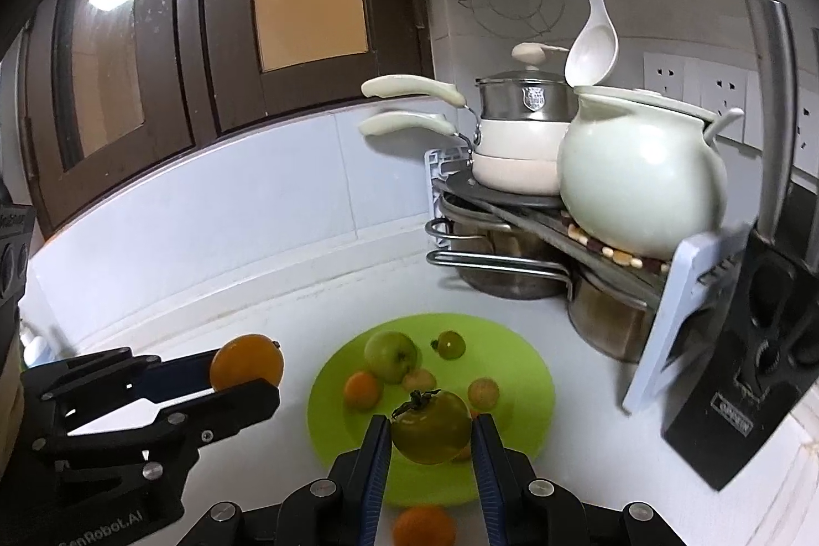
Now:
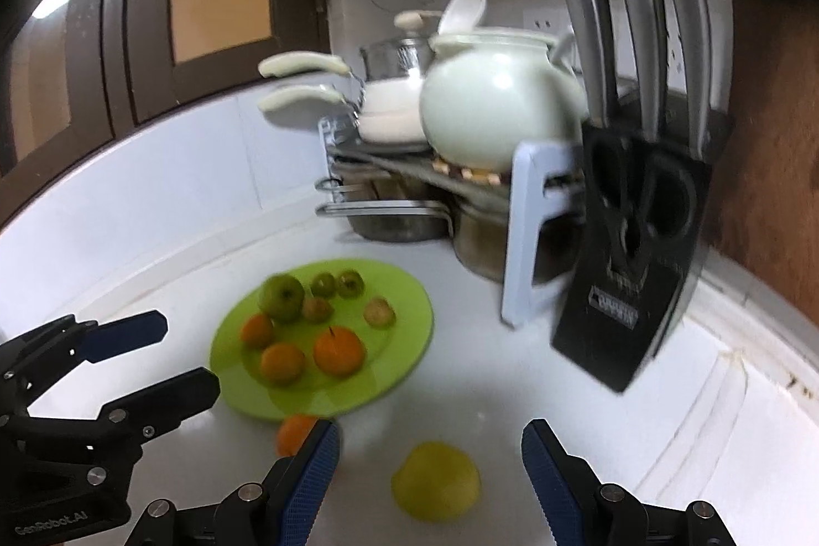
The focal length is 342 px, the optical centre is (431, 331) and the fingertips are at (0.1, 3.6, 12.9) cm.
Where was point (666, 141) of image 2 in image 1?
out of view
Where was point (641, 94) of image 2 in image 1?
[810, 221]
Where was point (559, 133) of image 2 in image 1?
[708, 222]
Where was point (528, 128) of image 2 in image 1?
[680, 213]
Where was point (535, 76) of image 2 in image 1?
[691, 155]
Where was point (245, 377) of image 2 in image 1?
[345, 436]
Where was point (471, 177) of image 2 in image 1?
[612, 256]
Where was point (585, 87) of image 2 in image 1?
[759, 198]
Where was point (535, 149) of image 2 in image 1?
[697, 251]
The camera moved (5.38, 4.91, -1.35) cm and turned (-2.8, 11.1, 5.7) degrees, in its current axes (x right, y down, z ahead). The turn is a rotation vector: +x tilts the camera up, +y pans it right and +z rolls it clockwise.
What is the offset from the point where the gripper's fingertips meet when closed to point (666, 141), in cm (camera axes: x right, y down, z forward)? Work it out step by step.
Same point in image 1: out of view, so can't triangulate
Estimated depth ≈ 12.7 cm
Right of the camera ≈ 12.4 cm
Down from the camera ≈ -10.0 cm
Offset = (right, down, depth) - fingertips = (12.4, -10.0, 12.7) - (0.1, 3.6, 12.9) = (12.3, -13.6, -0.2) cm
Between the fingers? no
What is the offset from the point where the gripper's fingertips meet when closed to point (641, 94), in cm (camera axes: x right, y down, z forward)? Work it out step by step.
Same point in image 1: (810, 221)
Lens distortion: too large to triangulate
Estimated depth ≈ 12.2 cm
Right of the camera ≈ 11.1 cm
Down from the camera ≈ -12.5 cm
Offset = (right, down, depth) - fingertips = (11.1, -12.5, 12.2) - (0.1, 3.6, 12.9) = (11.0, -16.1, -0.7) cm
Between the fingers? no
